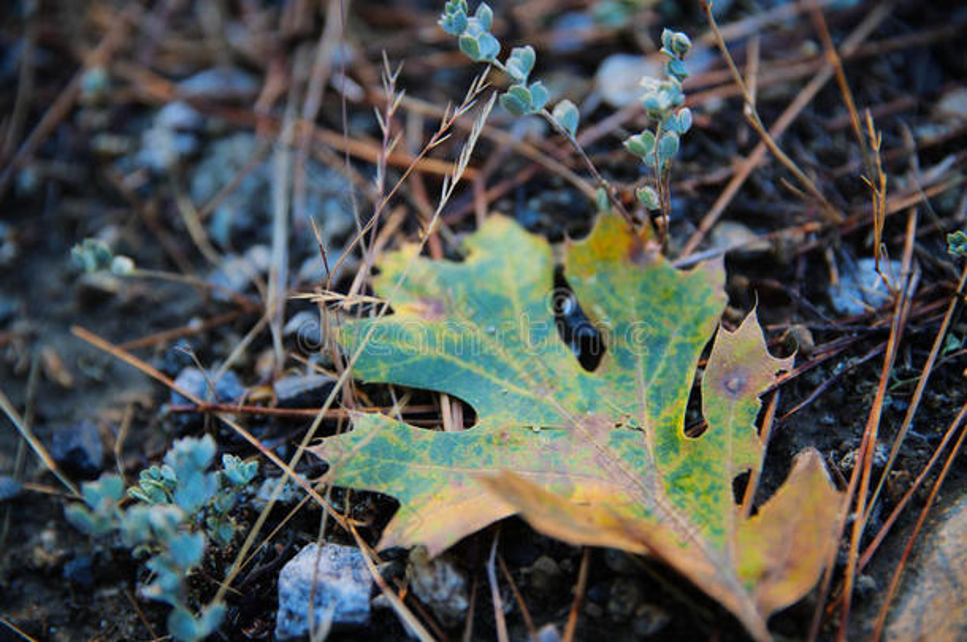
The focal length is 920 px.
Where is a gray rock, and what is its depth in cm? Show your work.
Position in the image: (327, 592)
Endpoints: (276, 622), (365, 563)
Size in pixels = √((365 − 276)² + (622 − 563)²) = 107 px
Actual size ≈ 2.2 cm
Depth = focal length × actual size ÷ size in pixels = 920 × 2.2 ÷ 107 = 18.9 cm
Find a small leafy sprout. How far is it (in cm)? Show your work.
Position in the image: (665, 122)
Endpoints: (652, 211), (676, 32)
Size in pixels = √((676 − 652)² + (211 − 32)²) = 181 px
Actual size ≈ 4.0 cm
Depth = focal length × actual size ÷ size in pixels = 920 × 4.0 ÷ 181 = 20.3 cm
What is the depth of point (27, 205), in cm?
30.0
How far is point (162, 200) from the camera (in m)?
0.298
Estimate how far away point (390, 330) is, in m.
0.214
